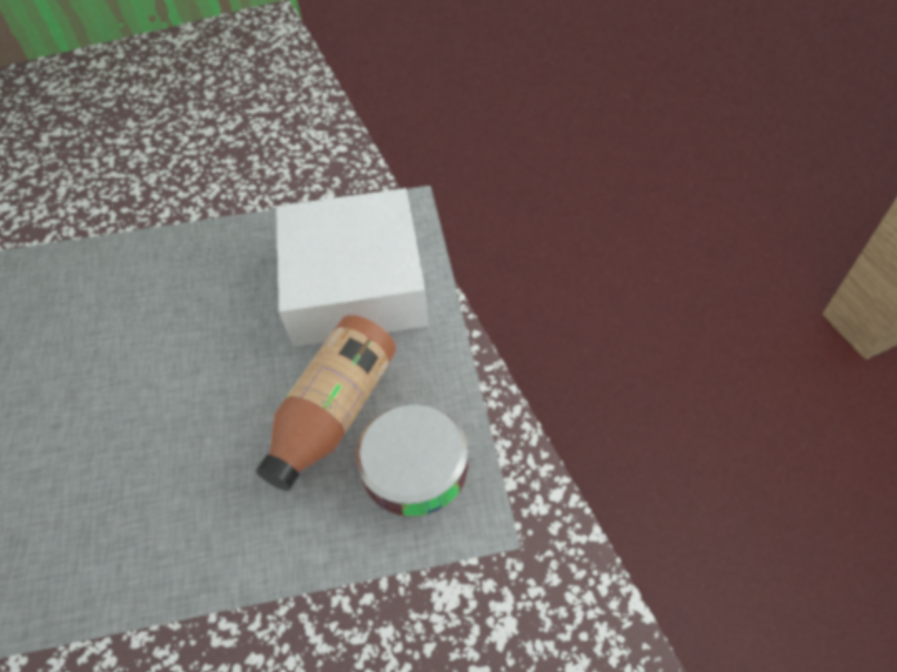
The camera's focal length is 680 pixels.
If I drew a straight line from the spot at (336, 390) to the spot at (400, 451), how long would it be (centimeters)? 7.0
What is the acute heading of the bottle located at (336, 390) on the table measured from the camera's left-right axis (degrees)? 65
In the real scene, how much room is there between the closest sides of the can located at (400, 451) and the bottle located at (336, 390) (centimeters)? 1.6
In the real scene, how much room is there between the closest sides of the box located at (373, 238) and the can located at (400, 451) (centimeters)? 9.8
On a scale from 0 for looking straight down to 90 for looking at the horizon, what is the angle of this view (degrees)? 37
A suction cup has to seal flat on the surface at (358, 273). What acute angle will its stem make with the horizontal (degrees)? 90
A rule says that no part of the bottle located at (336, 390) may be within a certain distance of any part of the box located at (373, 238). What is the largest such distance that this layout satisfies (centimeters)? 0.7
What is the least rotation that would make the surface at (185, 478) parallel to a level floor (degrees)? 0
